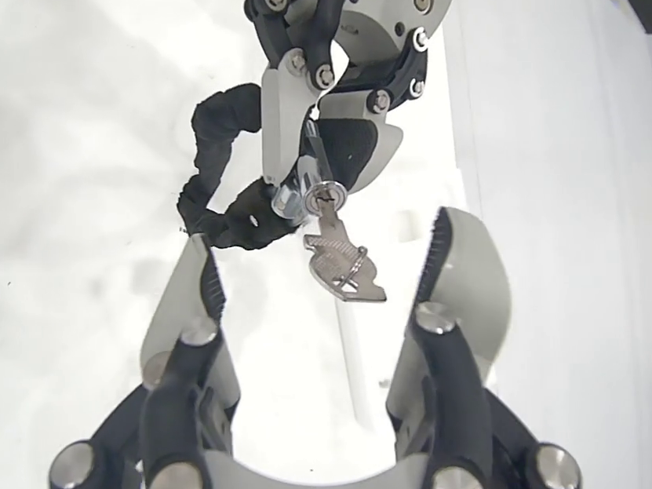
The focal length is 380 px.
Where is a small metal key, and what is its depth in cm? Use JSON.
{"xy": [344, 268], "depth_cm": 13.7}
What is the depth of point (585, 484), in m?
1.48
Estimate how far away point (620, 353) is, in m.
1.66
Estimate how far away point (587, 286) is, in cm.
161.4
